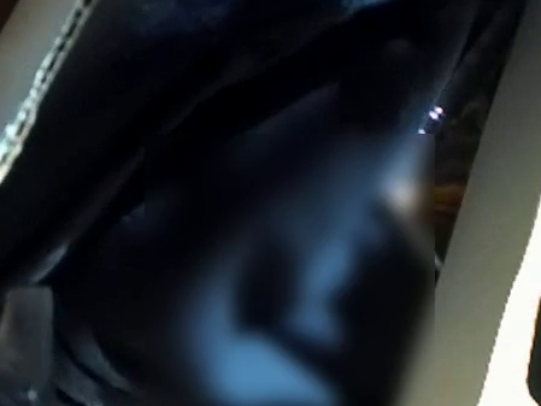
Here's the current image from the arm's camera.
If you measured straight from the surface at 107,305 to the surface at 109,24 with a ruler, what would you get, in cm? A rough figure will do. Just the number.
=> 9
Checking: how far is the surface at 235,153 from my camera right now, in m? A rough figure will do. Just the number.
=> 0.24
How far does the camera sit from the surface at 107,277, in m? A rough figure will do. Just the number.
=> 0.25
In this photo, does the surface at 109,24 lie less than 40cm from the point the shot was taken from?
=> Yes.
